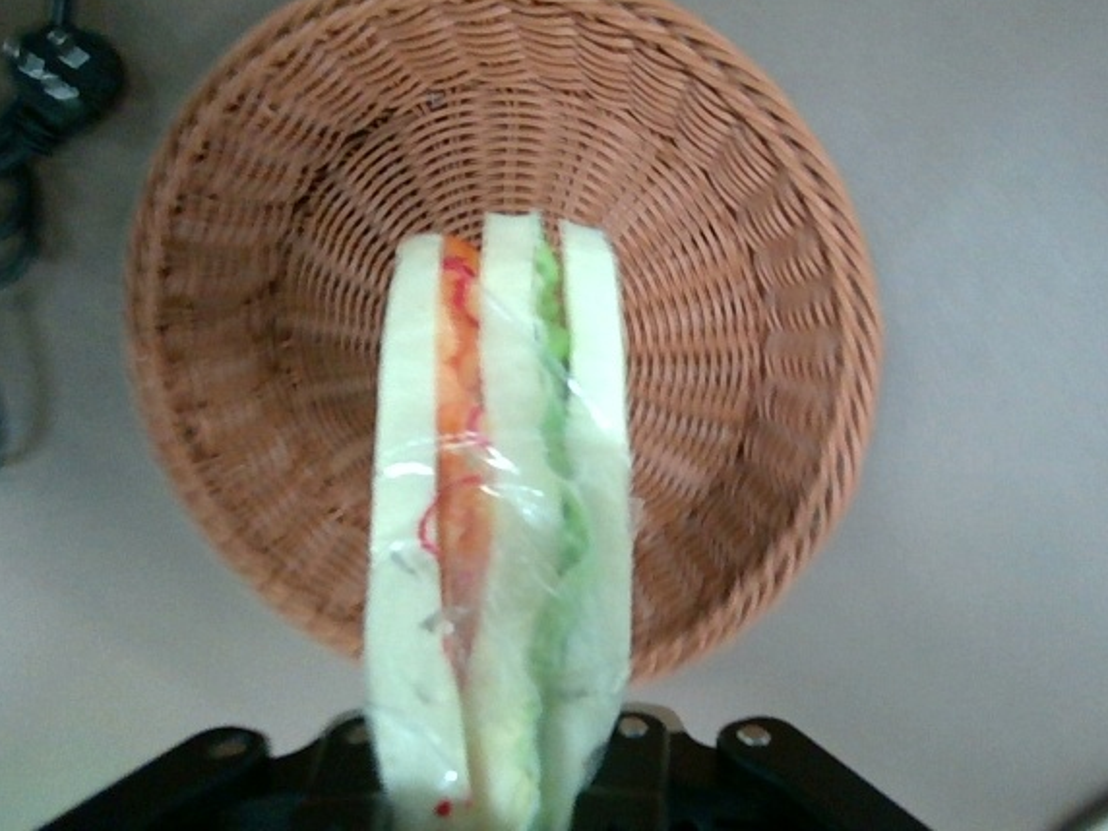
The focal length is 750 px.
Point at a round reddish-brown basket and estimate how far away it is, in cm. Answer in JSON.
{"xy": [432, 93], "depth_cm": 30.4}
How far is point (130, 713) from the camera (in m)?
0.411
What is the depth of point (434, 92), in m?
0.304
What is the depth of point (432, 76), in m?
0.296
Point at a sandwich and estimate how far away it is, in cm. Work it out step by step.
Location: (502, 529)
Endpoints: (371, 518), (631, 525)
Apparent size = √((631 − 371)² + (525 − 518)²) = 260 px
True size ≈ 4.1 cm
Distance = focal length × true size / apparent size = 750 × 4.1 / 260 = 11.8 cm
